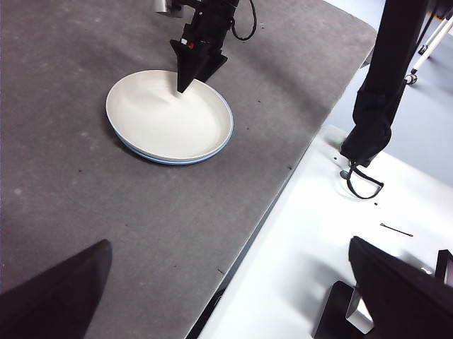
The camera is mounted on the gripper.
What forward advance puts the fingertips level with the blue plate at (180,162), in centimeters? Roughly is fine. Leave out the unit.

37

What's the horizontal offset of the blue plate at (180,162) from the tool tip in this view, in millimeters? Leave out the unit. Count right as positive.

-81

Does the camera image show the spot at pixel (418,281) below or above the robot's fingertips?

below

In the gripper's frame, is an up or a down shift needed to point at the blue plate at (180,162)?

down

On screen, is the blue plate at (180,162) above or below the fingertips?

above

